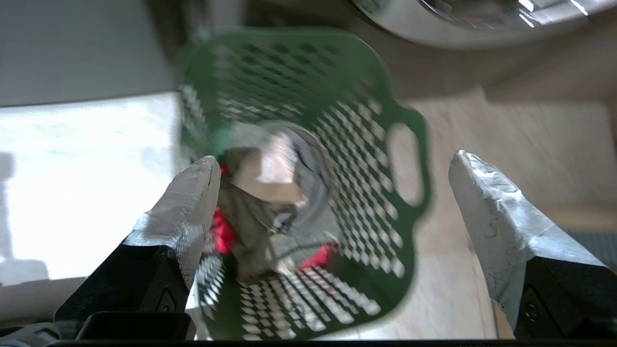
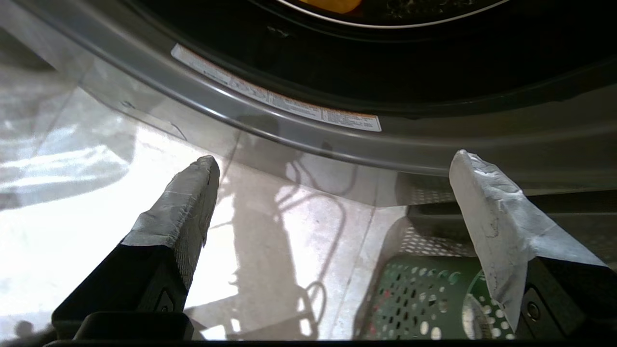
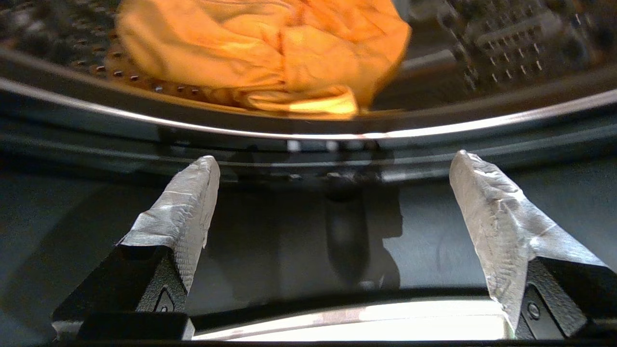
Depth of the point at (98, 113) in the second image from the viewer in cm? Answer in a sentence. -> The point at (98, 113) in the second image is at a depth of 59.5 centimeters.
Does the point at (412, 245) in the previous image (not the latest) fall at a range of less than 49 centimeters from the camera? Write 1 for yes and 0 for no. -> 0
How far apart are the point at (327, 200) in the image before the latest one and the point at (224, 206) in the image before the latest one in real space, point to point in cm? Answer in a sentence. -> Between the point at (327, 200) in the image before the latest one and the point at (224, 206) in the image before the latest one, the distance is 21.7 centimeters.
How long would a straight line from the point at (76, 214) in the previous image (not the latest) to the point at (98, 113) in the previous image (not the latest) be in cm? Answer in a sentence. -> Going straight from the point at (76, 214) in the previous image (not the latest) to the point at (98, 113) in the previous image (not the latest) covers 19.4 centimeters.
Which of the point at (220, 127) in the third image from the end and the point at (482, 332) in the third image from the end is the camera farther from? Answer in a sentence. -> Depth comparison of the point at (220, 127) in the third image from the end and the point at (482, 332) in the third image from the end: the farther is the point at (482, 332) in the third image from the end.
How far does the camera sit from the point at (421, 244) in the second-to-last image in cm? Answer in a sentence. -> The point at (421, 244) in the second-to-last image appears at a camera distance of 64.5 centimeters.
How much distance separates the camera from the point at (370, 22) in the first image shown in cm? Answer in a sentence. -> From where the picture was taken, the point at (370, 22) in the first image shown is about 42.7 centimeters away.
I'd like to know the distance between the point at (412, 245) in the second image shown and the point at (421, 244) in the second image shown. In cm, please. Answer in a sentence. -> The direct distance between the point at (412, 245) in the second image shown and the point at (421, 244) in the second image shown works out to 2.4 centimeters.
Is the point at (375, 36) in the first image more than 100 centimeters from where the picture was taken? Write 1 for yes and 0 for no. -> 0
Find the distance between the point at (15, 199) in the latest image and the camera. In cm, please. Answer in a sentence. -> Relative to the camera, the point at (15, 199) in the latest image sits at a depth of 18.1 centimeters.
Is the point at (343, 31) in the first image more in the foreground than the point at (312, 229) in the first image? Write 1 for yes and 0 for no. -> 1
